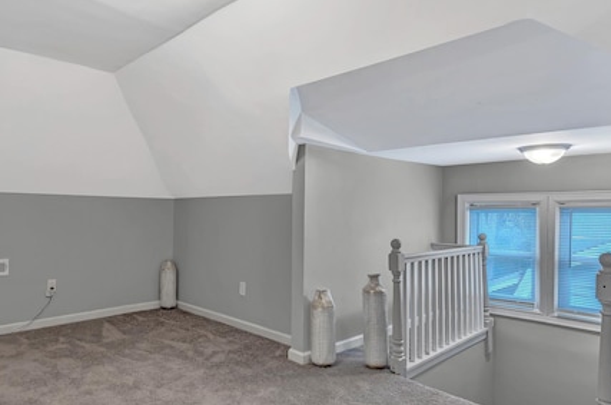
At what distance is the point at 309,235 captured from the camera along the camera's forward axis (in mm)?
3367

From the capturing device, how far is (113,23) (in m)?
2.56

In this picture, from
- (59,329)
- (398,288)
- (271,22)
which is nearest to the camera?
(271,22)

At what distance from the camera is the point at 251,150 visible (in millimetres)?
3467

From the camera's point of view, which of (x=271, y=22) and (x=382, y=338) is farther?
(x=382, y=338)

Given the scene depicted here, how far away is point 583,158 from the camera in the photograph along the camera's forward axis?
4.40 metres

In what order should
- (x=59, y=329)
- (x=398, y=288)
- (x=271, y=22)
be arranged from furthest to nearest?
(x=59, y=329)
(x=398, y=288)
(x=271, y=22)

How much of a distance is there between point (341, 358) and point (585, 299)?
258 cm

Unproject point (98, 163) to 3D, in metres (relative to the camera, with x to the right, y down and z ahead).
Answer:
(-1.99, -0.36, 4.00)

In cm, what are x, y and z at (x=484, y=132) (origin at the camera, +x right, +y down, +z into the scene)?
(122, -47, 319)

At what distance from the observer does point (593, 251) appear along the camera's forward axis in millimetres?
4347

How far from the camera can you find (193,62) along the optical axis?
291cm

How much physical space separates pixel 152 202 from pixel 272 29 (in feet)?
9.79

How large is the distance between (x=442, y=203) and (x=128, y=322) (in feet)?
12.1

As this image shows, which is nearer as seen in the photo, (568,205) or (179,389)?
(179,389)

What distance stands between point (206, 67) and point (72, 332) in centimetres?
269

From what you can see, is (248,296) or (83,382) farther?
(248,296)

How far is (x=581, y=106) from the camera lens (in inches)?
106

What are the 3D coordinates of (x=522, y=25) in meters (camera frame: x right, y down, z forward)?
(0.93, -0.76, 2.04)

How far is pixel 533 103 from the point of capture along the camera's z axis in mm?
2694

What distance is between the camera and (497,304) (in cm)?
484

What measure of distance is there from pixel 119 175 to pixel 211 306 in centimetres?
164

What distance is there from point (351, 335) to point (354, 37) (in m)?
2.46
